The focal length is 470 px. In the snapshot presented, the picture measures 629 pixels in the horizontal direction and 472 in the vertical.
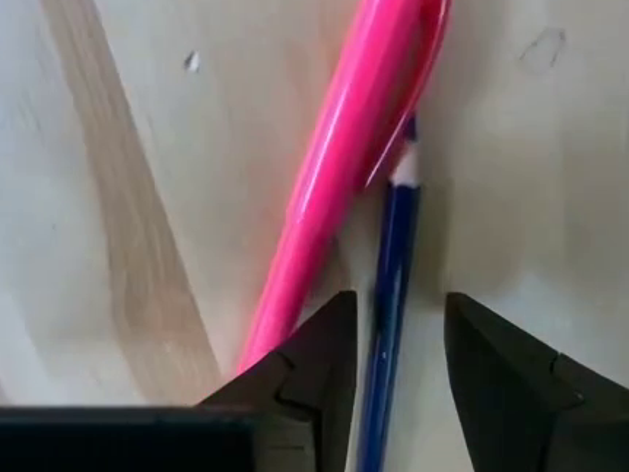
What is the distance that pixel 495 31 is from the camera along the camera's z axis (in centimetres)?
8.9

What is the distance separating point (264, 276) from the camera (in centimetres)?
11.1

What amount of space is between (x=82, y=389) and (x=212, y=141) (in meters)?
0.074

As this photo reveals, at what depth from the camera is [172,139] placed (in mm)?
103

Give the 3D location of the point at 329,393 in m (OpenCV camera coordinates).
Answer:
(0.002, 0.022, 0.065)

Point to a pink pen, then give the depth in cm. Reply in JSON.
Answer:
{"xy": [349, 141], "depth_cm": 9.4}

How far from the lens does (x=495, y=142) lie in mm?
95

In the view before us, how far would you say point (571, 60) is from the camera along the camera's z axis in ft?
0.291

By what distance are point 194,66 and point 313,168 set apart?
31mm

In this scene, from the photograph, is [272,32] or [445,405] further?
[445,405]

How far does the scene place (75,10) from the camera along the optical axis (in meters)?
0.097

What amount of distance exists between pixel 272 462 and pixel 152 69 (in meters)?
0.085

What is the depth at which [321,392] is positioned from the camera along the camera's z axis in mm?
63

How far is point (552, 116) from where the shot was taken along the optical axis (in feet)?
0.303

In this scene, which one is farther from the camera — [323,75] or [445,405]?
[445,405]

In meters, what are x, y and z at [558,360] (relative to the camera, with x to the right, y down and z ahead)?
(0.038, 0.019, 0.069)

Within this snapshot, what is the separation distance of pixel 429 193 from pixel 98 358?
0.091 meters

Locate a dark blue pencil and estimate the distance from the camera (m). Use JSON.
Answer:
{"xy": [388, 282], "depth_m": 0.104}
